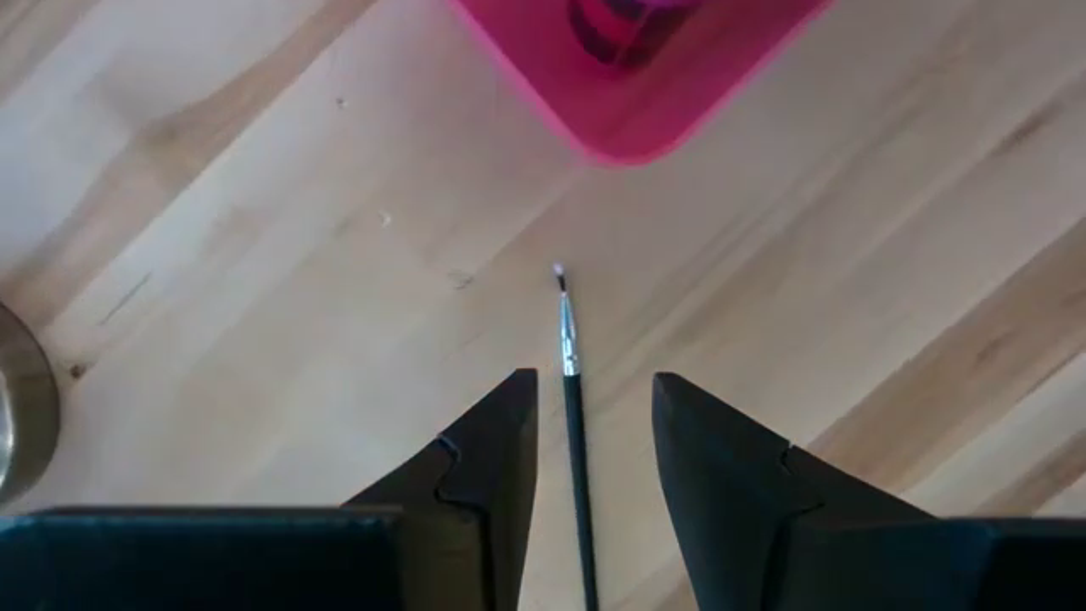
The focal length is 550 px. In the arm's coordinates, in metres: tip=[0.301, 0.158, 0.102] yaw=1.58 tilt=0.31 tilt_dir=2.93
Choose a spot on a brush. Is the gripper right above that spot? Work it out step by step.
Brush: pixel (572, 408)
Going straight down, the gripper lands at: (557, 351)
Gap right in the image ~ 0.005 m
Gap up in the image ~ -0.022 m
Image right, in the arm's axes = (cos(yaw), sin(yaw)) = (cos(1.58), sin(1.58)) = (-0.009, 1.000)
Image up, in the arm's axes = (-sin(yaw), cos(yaw)) = (-1.000, -0.009)
Move = gap right * image right + gap up * image up = 0.005 * (-0.009, 1.000) + (-0.022) * (-1.000, -0.009) = (0.022, 0.005) m
Goal = tip + move = (0.301, 0.158) + (0.022, 0.005) = (0.323, 0.163) m
Distance to move = sqrt(0.022**2 + 0.005**2) = 0.023 m
Lined up (within 0.02 m)? 0.023 >= 0.02, so no
